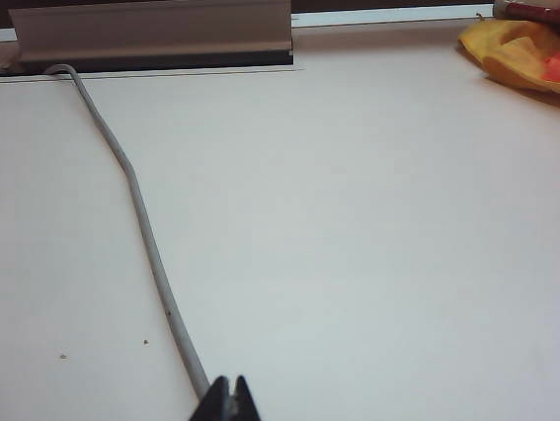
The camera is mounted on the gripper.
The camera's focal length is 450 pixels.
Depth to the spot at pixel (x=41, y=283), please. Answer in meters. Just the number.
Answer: 0.276
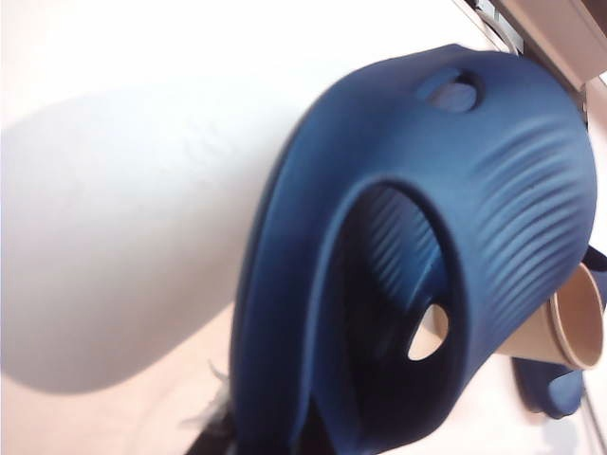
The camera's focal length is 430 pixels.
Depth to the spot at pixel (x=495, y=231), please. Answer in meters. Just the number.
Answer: 0.101
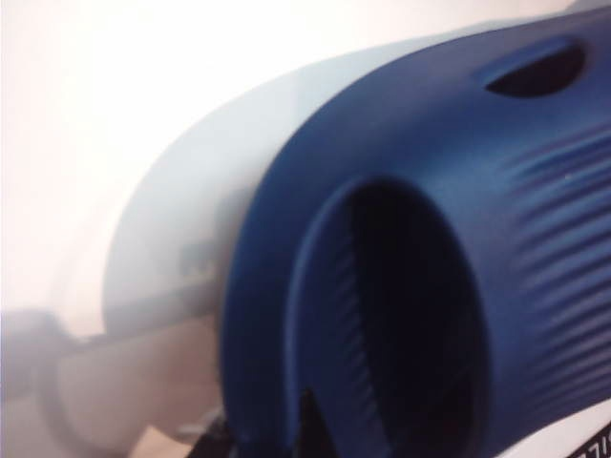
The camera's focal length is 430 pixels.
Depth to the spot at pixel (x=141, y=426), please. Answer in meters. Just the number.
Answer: 0.136
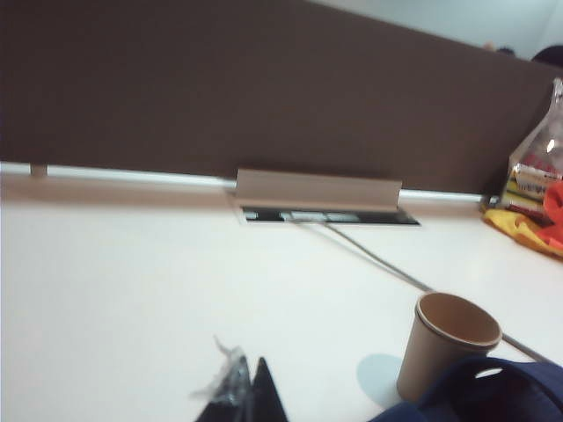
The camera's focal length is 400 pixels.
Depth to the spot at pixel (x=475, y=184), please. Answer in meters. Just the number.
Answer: 0.982
